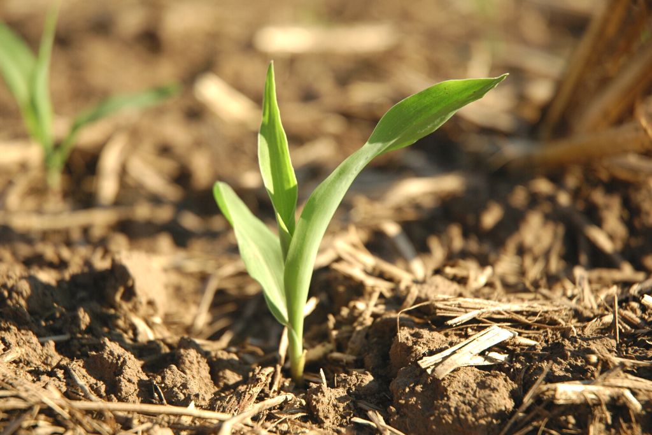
> Would you mind estimating how wide the plant stem @ (297, 353) is? A rough figure will do. Reply in plain English.
Around 4 mm across.
> depth from camera for the green leaf @ (340, 180)
A rough figure will do. Reply in plain English.
Depth: 193 mm.
> Tell me how long the wood chip @ (465, 351) is, end to end. A rough figure will do. Reply in plain English.
Best guess, 25 mm.
